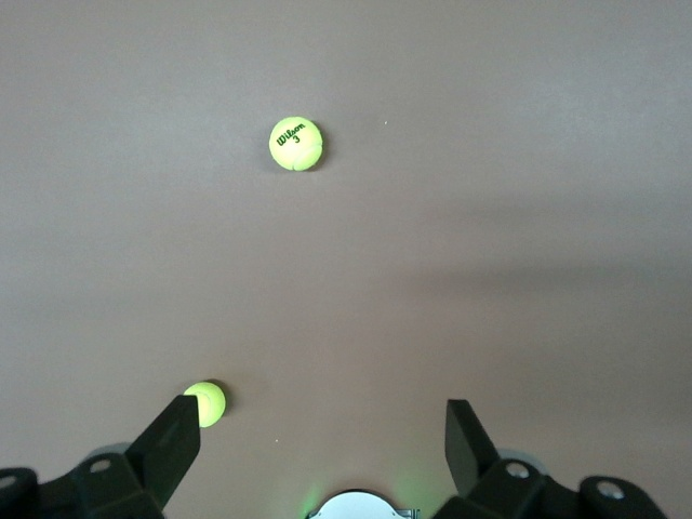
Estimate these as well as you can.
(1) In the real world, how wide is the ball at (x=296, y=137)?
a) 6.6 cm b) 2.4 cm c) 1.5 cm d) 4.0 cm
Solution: a
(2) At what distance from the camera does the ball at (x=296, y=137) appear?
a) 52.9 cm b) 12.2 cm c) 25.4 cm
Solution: a
